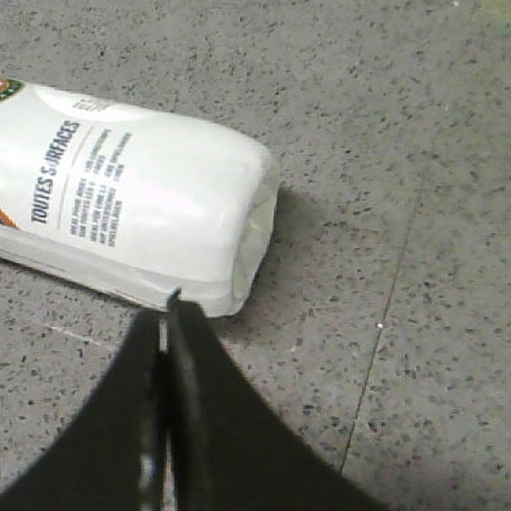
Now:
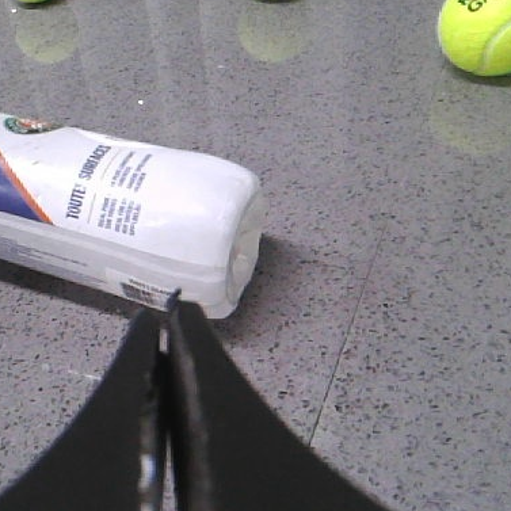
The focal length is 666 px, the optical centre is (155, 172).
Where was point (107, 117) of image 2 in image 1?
[82, 9]
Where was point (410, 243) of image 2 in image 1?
[456, 194]
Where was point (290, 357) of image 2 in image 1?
[316, 358]
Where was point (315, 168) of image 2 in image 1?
[339, 84]
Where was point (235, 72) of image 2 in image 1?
out of view
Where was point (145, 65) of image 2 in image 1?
out of view
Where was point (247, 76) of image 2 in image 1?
out of view
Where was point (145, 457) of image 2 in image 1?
on the gripper
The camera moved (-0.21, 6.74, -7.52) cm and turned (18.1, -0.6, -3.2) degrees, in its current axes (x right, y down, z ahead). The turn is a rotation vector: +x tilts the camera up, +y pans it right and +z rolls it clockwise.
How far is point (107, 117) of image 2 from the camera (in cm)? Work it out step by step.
Same point in image 1: (82, 9)
Lens distortion: small
With the camera's turn undone = (82, 9) rotated by (-18.1, 0.6, 3.2) degrees = (94, 219)
Shift in y = 219 - 117 = 102 px
Pixels from centre = 219 - 172 = 47 px
Depth = (focal length · move down - pixels from centre · move ahead) / shift = (666 · 6.74 - 47 · (-7.52)) / 102 = (4488.84 - (-353.44)) / 102 = 4842.28 / 102 = 47.5 cm
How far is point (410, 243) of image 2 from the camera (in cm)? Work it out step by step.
Same point in image 1: (456, 194)
Lens distortion: small
With the camera's turn undone = (456, 194) rotated by (-18.1, 0.6, 3.2) degrees = (477, 434)
Shift in y = 434 - 243 = 191 px
Pixels from centre = 434 - 172 = 262 px
Depth = (focal length · move down - pixels from centre · move ahead) / shift = (666 · 6.74 - 262 · (-7.52)) / 191 = (4488.84 - (-1970.24)) / 191 = 6459.08 / 191 = 33.8 cm
